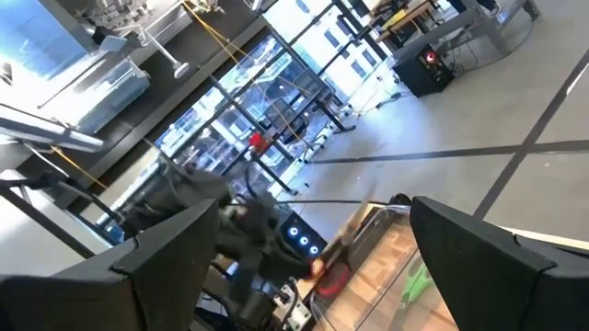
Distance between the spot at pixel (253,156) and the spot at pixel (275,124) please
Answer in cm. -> 61.8 centimeters
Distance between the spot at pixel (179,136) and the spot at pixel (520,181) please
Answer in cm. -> 422.9 centimeters
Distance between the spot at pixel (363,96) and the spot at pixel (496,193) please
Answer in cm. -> 341.0 centimeters
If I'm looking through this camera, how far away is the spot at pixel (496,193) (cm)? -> 170.9 centimeters
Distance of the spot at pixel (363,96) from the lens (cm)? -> 487.5 centimeters
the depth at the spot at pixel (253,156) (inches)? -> 182.0 inches
